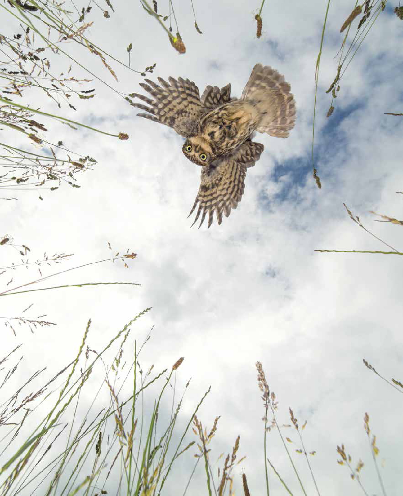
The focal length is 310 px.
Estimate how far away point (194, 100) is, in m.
0.55
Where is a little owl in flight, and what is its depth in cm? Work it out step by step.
Position in the image: (221, 129)
Edge pixels: (190, 214), (267, 65)
Apparent size = sqrt((267 - 190)^2 + (214 - 65)^2) = 168 px
Physical size: about 31.0 cm
Distance = focal length * physical size / apparent size = 310 * 31.0 / 168 = 57.2 cm
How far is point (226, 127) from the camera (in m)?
0.55
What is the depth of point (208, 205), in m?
0.67
